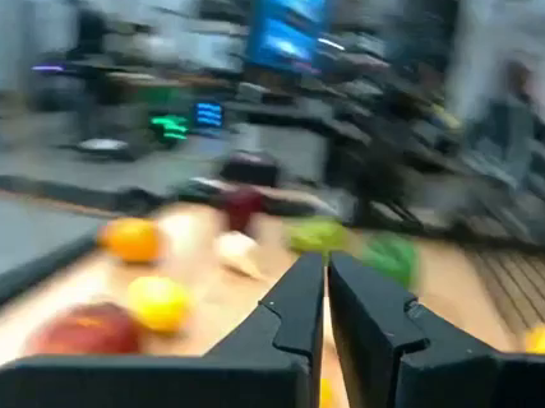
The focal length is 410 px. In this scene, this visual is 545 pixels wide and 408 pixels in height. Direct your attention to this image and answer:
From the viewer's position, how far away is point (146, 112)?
479.0cm

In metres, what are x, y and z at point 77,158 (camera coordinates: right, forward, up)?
(-2.205, 4.723, 0.512)

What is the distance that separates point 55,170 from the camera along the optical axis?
4207 millimetres

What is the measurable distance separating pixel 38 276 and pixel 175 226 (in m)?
0.24

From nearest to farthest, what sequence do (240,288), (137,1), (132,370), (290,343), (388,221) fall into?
(132,370), (290,343), (240,288), (388,221), (137,1)

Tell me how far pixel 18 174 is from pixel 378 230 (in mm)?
4176

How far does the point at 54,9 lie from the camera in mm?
4374

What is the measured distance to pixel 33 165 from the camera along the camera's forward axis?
426.3cm

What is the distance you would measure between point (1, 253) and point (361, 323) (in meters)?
2.86

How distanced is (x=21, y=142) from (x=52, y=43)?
1.18 meters

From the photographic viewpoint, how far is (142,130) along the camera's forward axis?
4844 mm

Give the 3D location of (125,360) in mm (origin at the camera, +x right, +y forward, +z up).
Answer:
(-13, 36, -14)

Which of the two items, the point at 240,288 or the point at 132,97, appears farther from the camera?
the point at 132,97

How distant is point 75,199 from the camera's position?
11.585 ft

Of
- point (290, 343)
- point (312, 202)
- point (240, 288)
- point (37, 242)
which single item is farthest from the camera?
point (37, 242)

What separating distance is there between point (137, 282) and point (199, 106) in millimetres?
4392

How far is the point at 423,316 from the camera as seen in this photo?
69 mm

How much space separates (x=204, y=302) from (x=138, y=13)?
469.0cm

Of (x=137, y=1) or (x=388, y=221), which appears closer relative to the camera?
(x=388, y=221)

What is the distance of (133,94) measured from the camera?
4724 millimetres

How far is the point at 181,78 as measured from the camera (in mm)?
4632

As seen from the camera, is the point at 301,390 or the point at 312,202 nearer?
the point at 301,390

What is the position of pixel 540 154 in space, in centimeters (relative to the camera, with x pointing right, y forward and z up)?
(47.5, 71.5, 8.7)
